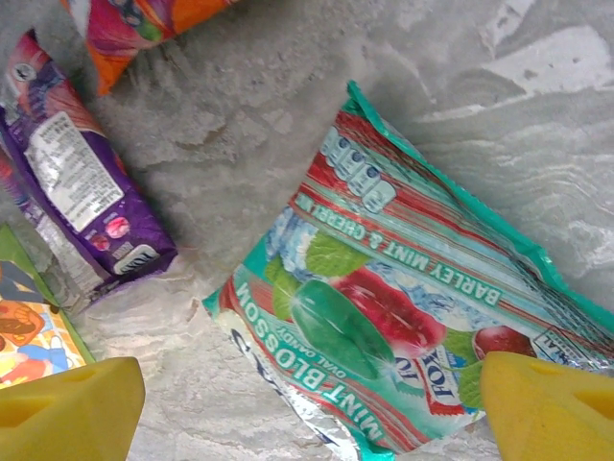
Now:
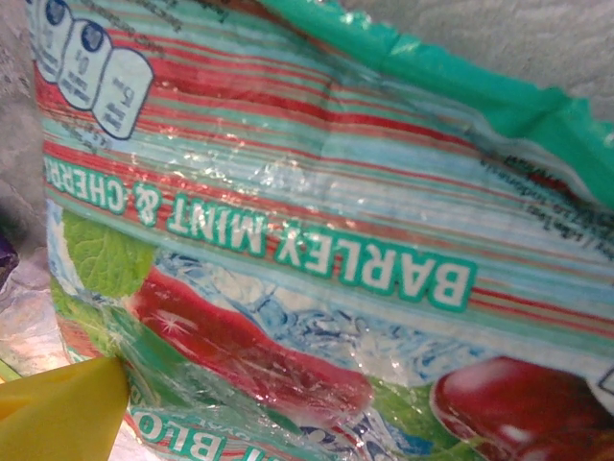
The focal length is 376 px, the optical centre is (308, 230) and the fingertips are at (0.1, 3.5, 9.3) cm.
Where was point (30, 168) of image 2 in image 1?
[209, 198]
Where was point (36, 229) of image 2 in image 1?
[189, 235]
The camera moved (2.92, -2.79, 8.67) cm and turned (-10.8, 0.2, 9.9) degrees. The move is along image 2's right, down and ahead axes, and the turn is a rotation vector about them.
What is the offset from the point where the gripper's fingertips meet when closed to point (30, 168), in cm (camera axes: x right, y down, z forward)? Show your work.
In image 1: (209, 198)
Lens distortion: small
Corrected for the turn = (209, 198) rotated by (10.8, -0.2, -9.9) degrees = (194, 143)
Parallax in x = 194 - 30 = 164 px
Pixels from centre = 194 - 308 = -114 px
Depth = (focal length · move right - pixels from centre · move ahead) / parallax = (376 · 2.92 - (-114) · 8.67) / 164 = (1097.92 - (-988.38)) / 164 = 2086.3 / 164 = 12.7 cm
Right of the camera = (x - centre x) · depth / focal length = (30 - 308) · 12.7 / 376 = -9.4 cm
Down from the camera = (y - centre y) · depth / focal length = (168 - 230) · 12.7 / 376 = -2.1 cm
Offset = (right, down, depth) - fingertips = (-9.4, -2.1, 12.7) - (0.1, 3.5, 9.3) = (-9.5, -5.6, 3.4) cm
Is that point where the fingertips would close? no
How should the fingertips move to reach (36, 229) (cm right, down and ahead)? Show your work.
In image 1: (189, 235)
Lens distortion: small
Corrected for the turn = (189, 235) rotated by (10.8, -0.2, -9.9) degrees = (183, 185)
Parallax in x = 183 - 36 = 147 px
Pixels from centre = 183 - 308 = -125 px
Depth = (focal length · move right - pixels from centre · move ahead) / parallax = (376 · 2.92 - (-125) · 8.67) / 147 = (1097.92 - (-1083.75)) / 147 = 2181.67 / 147 = 14.8 cm
Right of the camera = (x - centre x) · depth / focal length = (36 - 308) · 14.8 / 376 = -10.7 cm
Down from the camera = (y - centre y) · depth / focal length = (229 - 230) · 14.8 / 376 = 0.0 cm
Offset = (right, down, depth) - fingertips = (-10.7, 0.0, 14.8) - (0.1, 3.5, 9.3) = (-10.8, -3.5, 5.5) cm
Is that point where the fingertips would close? no
